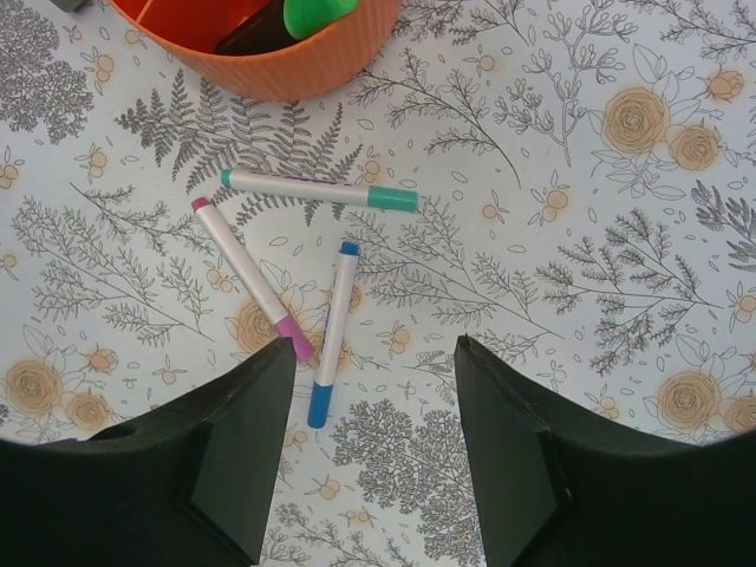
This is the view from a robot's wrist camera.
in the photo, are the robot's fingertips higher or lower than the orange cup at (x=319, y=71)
lower
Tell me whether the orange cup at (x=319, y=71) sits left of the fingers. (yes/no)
yes
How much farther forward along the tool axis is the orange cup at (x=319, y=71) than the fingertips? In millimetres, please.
about 146 mm
